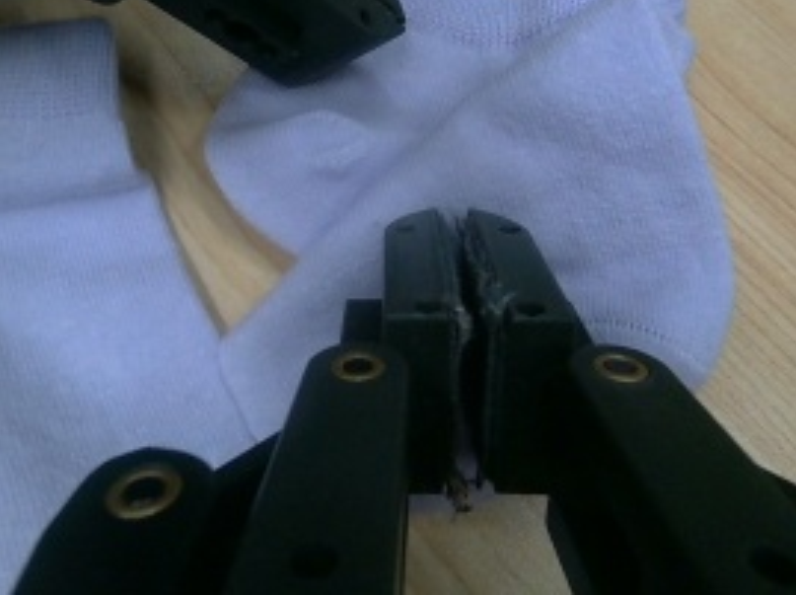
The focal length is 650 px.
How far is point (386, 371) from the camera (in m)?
0.07
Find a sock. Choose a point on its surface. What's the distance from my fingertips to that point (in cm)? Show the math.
Where the fingertips would meet: pixel (437, 276), depth ≈ 11.2 cm
Sock: pixel (510, 113), depth ≈ 9.7 cm
Ahead = object depth − fingertip depth = 9.7 − 11.2 = -1.5 cm
Right of the fingertips ≈ 1.0 cm
Down from the fingertips ≈ -2.5 cm
Total distance = √(ahead² + right² + down²) = √((-1.5)² + 1.0² + (-2.5)²) = 3.1 cm
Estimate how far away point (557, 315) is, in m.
0.07
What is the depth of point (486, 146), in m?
0.10
